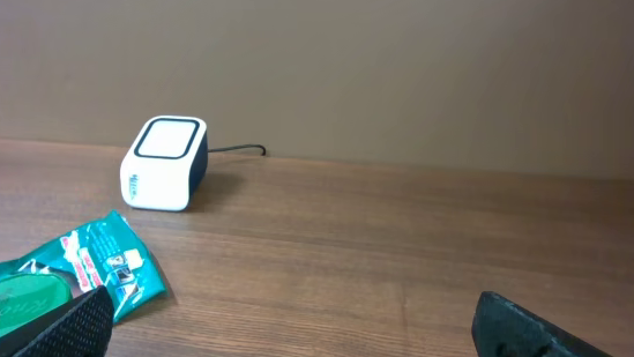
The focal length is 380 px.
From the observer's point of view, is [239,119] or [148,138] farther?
[239,119]

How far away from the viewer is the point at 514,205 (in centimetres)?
53.3

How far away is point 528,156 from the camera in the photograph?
0.615 metres

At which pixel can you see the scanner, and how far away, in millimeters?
[164, 164], 450 millimeters

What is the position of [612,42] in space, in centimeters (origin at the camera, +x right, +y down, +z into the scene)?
(40.3, -18.7, 53.1)

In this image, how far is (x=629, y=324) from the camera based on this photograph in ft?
1.152

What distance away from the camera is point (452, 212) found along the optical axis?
0.507m

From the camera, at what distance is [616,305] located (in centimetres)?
37.1

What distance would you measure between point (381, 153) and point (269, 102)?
0.659 ft

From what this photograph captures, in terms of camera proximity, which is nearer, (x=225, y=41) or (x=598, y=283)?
(x=598, y=283)

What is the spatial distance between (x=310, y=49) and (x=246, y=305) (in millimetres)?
380

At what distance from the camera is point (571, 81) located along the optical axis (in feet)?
1.828

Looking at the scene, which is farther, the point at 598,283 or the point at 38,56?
the point at 38,56

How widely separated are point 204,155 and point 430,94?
0.347 metres

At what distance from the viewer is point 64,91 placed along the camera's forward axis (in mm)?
602

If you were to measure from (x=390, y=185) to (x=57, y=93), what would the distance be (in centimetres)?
57.4

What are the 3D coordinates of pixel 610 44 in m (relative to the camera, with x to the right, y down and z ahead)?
(0.401, -0.184, 0.532)

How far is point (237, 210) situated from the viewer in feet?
1.573
